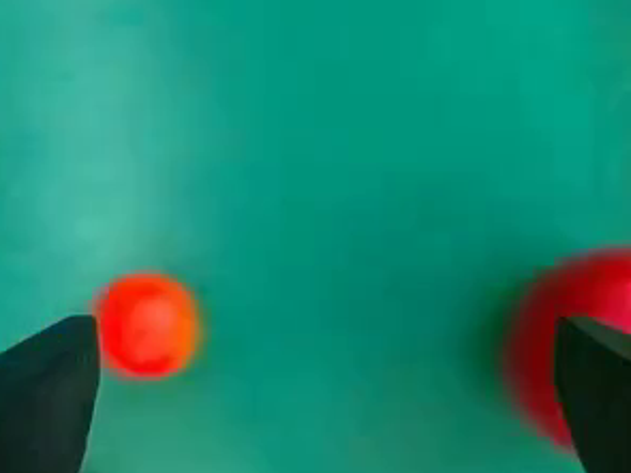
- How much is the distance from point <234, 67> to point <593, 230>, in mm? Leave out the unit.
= 142
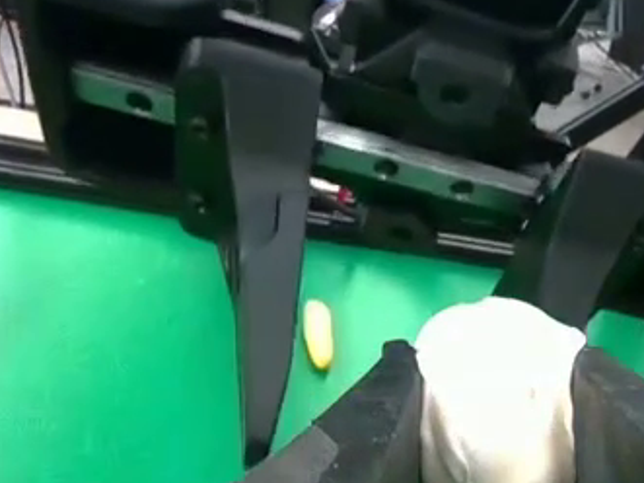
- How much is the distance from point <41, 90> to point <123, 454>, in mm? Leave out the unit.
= 250
